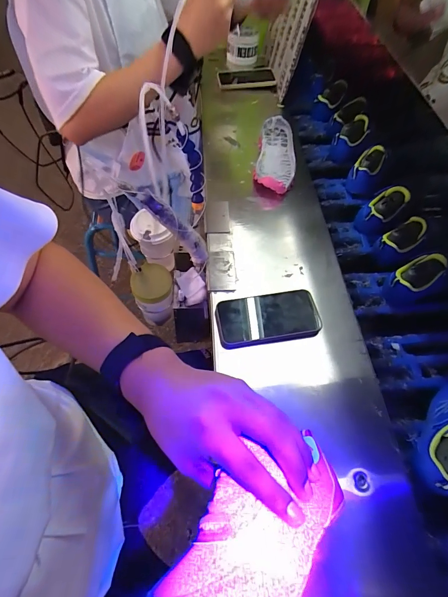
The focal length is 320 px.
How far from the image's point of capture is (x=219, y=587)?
177 millimetres

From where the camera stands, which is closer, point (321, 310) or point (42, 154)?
point (321, 310)

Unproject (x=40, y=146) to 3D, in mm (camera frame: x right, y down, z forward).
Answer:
(-586, -483, 1006)

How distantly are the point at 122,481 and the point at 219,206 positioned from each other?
51.5 cm

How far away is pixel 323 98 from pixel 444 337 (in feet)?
2.410

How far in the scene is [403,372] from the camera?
1.743 ft

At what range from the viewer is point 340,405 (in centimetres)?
50.7

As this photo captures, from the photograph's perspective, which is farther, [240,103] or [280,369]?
[240,103]

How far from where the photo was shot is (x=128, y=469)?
0.474 m

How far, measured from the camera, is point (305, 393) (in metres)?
0.523

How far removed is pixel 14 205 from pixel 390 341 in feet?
1.889

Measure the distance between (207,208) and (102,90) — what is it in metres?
0.268

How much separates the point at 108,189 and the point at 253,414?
73.9 centimetres

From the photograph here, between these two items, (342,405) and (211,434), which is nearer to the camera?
(211,434)

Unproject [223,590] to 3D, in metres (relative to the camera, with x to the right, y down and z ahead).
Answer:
(0.000, 0.162, 0.175)

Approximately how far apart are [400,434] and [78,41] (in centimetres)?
76.7

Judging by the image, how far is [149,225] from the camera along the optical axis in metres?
0.634

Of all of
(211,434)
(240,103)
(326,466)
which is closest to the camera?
(211,434)

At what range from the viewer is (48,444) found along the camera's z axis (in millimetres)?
285

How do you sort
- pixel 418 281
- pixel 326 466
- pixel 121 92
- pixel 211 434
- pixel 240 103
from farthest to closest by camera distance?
1. pixel 240 103
2. pixel 418 281
3. pixel 121 92
4. pixel 326 466
5. pixel 211 434

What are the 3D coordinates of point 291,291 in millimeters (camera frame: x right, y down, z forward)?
(115, -12, 538)

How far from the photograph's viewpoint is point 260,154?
28.50 inches

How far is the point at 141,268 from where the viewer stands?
1.925ft
